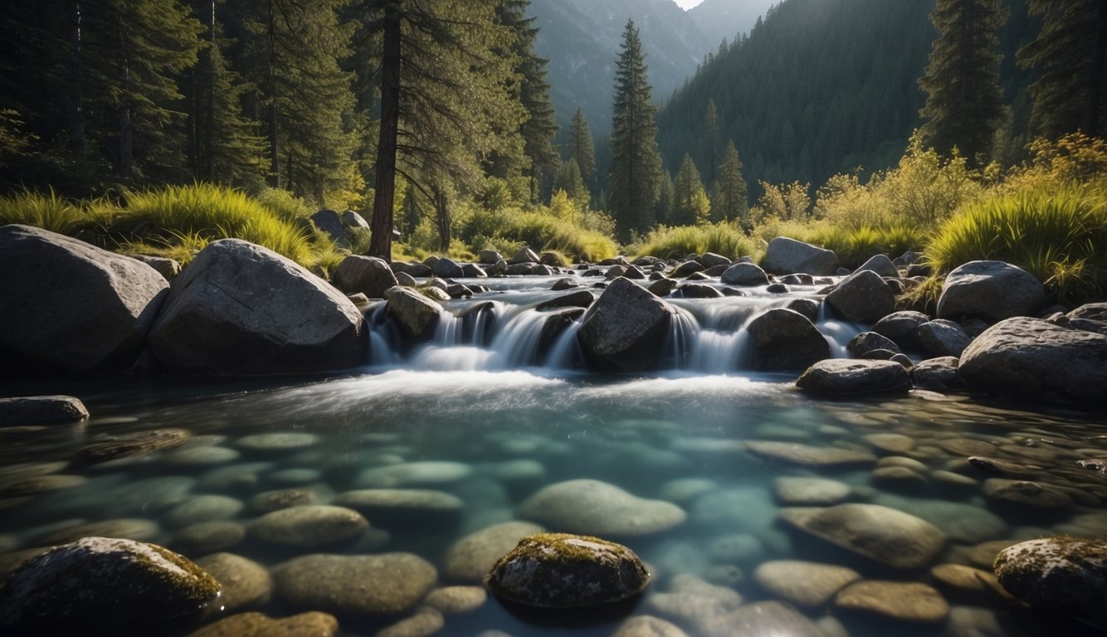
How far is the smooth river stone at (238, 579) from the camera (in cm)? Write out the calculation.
Edges: (196, 561), (270, 596)
Actual size ≈ 34.0 cm
Size in the image = √((270 − 196)² + (596 − 561)²) = 82 px
Focal length ≈ 520 px
Depth = focal length × actual size / size in the image = 520 × 34.0 / 82 = 215.6 cm
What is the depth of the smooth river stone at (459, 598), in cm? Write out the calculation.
Edges: (423, 600), (486, 600)
Actual size ≈ 24.9 cm
Size in the image = 486 − 423 = 63 px
Depth = focal length × actual size / size in the image = 520 × 24.9 / 63 = 205.5 cm
